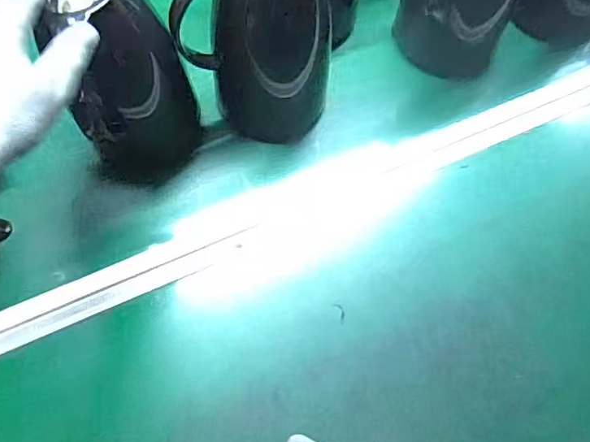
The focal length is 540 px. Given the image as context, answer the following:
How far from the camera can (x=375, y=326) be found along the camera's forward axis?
526mm

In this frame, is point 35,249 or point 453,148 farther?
point 453,148

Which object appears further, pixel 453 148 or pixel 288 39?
pixel 453 148

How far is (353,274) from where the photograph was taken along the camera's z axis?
546 mm

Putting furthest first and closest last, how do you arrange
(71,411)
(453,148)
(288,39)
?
(453,148), (288,39), (71,411)

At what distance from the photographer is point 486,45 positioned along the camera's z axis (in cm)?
64.2

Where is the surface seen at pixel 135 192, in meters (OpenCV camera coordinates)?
(-0.179, -0.030, 0.599)

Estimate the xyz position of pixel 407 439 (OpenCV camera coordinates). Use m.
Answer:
(0.102, 0.201, 0.483)

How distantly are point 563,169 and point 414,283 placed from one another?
23.1 cm

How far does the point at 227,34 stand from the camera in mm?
538

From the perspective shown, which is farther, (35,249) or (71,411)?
(35,249)

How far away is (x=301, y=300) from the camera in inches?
20.88

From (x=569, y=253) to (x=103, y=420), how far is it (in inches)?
19.75

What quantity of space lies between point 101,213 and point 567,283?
0.507 meters

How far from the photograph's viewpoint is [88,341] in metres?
0.508

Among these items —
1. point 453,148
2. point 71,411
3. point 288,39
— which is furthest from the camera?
point 453,148

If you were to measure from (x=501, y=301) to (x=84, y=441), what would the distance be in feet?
1.373

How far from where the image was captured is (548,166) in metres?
0.618

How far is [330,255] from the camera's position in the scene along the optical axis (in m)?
0.555

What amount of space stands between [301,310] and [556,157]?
35.2cm

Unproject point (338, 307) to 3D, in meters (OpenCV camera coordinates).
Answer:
(0.043, 0.087, 0.530)

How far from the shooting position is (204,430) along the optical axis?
47.5 cm
